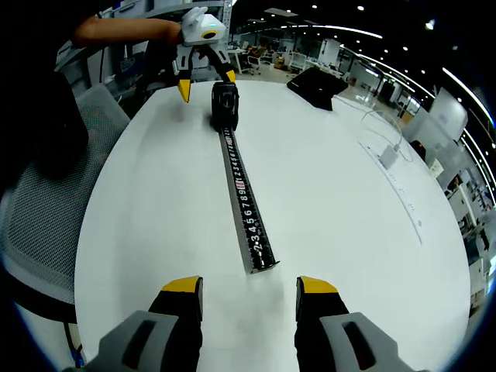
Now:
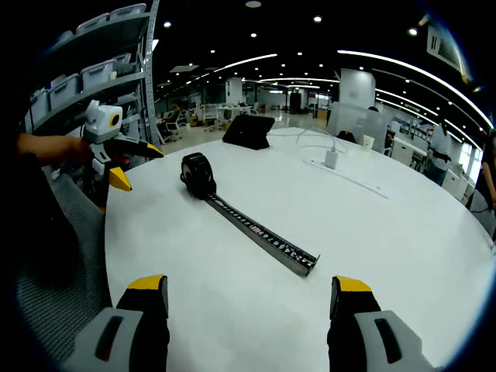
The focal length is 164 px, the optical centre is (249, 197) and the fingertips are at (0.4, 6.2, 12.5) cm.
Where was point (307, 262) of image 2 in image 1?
[261, 259]
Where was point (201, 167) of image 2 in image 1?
[224, 96]
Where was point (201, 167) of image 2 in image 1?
[224, 97]
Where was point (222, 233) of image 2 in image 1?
[210, 176]
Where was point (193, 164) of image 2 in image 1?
[219, 92]
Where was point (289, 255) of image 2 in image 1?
[249, 237]
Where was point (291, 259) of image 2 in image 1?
[247, 244]
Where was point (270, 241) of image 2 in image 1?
[243, 207]
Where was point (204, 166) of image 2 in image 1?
[228, 97]
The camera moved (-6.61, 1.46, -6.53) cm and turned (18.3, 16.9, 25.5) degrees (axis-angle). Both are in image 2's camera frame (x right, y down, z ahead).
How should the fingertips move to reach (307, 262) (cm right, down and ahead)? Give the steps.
In image 1: (261, 259)
Lens distortion: too large to triangulate
Estimated depth ≈ 18.4 cm
Right of the camera ≈ 7.1 cm
Down from the camera ≈ 8.2 cm
Offset = (right, down, depth) - fingertips = (7.1, 8.2, 18.4) - (0.4, 6.2, 12.5) = (6.7, 2.0, 5.9) cm
Between the fingers? no
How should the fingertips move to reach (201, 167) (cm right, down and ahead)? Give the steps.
In image 1: (224, 96)
Lens distortion: too large to triangulate
Estimated depth ≈ 30.8 cm
Right of the camera ≈ -9.5 cm
Down from the camera ≈ -5.9 cm
Offset = (right, down, depth) - fingertips = (-9.5, -5.9, 30.8) - (0.4, 6.2, 12.5) = (-9.9, -12.1, 18.3) cm
Between the fingers? no
